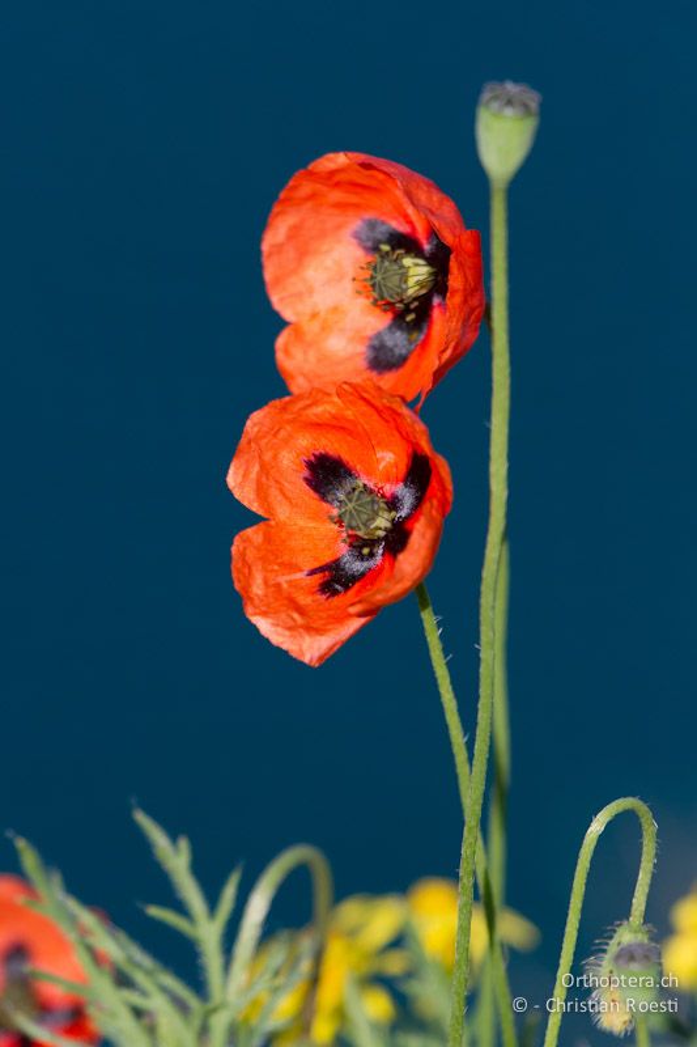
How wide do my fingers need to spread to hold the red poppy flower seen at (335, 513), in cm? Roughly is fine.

5 cm

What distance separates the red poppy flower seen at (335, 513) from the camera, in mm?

461 mm

